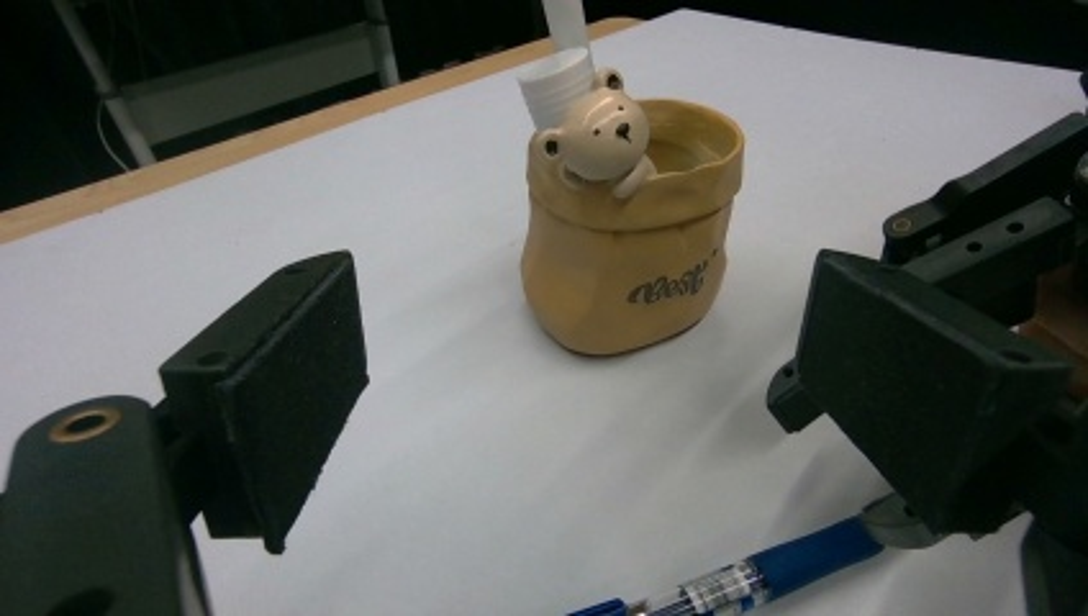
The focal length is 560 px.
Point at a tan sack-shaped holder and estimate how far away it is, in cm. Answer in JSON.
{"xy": [622, 255], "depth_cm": 19.4}
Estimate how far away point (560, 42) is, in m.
0.196
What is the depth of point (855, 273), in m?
0.088
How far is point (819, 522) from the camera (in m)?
0.170
